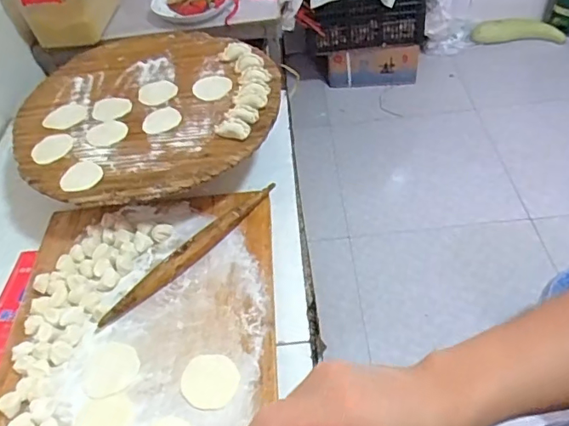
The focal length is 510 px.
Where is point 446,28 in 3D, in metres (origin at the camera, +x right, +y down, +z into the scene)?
(0.745, -0.847, 2.322)

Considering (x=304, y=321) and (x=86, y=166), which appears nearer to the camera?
(x=304, y=321)

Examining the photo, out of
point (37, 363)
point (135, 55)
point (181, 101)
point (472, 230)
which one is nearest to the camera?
point (37, 363)

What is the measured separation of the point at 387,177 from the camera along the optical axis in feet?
6.362

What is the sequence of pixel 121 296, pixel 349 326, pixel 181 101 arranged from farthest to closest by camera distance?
1. pixel 349 326
2. pixel 181 101
3. pixel 121 296

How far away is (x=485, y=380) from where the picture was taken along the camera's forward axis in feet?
1.008

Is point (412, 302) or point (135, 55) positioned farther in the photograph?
point (412, 302)

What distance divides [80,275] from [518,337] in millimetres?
634

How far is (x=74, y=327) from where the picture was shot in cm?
72.3

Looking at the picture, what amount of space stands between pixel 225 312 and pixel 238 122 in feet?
0.984

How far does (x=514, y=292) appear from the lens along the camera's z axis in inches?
59.01

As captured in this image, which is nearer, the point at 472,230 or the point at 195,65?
the point at 195,65

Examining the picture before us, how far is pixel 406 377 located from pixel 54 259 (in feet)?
2.242

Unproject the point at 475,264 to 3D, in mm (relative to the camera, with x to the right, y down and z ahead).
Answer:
(594, 161, 1592)

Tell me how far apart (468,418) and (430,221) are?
1.484 meters

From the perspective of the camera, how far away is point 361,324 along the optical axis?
1.510 meters

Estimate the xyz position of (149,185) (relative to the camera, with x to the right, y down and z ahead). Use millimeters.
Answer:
(-200, -40, 765)

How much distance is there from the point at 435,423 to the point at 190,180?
557 mm

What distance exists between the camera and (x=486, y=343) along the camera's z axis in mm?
334

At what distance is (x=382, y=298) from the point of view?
155.8 centimetres

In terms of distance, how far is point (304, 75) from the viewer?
2.464 metres

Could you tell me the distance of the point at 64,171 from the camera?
0.809 metres

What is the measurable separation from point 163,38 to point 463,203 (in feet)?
3.781
